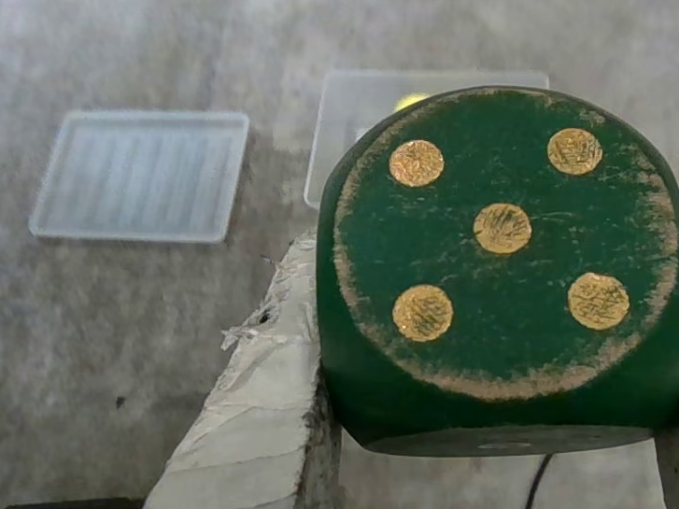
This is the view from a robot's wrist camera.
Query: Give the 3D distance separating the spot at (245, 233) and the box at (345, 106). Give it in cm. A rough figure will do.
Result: Roughly 21 cm
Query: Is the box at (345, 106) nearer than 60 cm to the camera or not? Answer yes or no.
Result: No
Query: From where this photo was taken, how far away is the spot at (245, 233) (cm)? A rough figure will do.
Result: Roughly 78 cm
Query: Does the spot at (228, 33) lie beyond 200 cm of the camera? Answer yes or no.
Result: No
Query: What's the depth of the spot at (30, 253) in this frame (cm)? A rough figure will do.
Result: Roughly 85 cm
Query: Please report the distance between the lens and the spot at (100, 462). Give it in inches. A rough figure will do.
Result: Roughly 28 in
